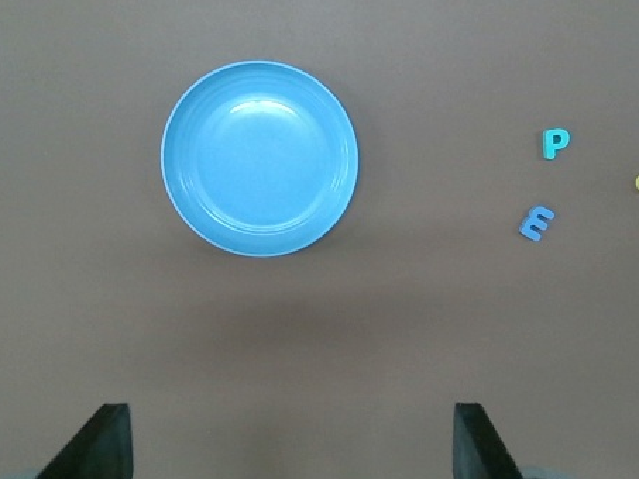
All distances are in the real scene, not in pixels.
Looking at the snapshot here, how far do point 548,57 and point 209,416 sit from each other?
0.54 m

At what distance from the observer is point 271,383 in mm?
630

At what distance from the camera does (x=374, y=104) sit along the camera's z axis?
0.56 metres

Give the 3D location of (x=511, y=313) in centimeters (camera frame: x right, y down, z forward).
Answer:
(21.5, 8.3, 61.4)

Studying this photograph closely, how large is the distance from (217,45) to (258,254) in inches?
8.52

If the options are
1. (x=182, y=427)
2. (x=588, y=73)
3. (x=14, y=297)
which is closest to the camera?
(x=588, y=73)

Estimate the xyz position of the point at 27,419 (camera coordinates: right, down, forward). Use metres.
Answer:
(-0.333, 0.205, 0.637)

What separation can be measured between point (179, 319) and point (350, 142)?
0.884 ft

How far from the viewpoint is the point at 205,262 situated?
596mm

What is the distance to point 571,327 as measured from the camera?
2.031 feet

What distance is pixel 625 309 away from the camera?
61.5 cm

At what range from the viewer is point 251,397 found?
0.63 meters

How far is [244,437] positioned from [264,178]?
30.4 cm

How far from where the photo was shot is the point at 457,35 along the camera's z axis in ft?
1.78

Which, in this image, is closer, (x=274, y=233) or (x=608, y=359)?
(x=274, y=233)

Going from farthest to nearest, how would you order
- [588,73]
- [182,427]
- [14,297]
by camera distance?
[182,427], [14,297], [588,73]

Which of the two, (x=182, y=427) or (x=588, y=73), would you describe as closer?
(x=588, y=73)

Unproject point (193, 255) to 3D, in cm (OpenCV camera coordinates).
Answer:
(-13.5, 1.7, 59.4)

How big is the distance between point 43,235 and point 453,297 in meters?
0.45

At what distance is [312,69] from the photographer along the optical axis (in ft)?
1.80

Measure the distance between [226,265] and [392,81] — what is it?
0.865ft

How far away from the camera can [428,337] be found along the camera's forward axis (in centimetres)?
61.9

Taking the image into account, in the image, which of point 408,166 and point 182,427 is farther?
point 182,427
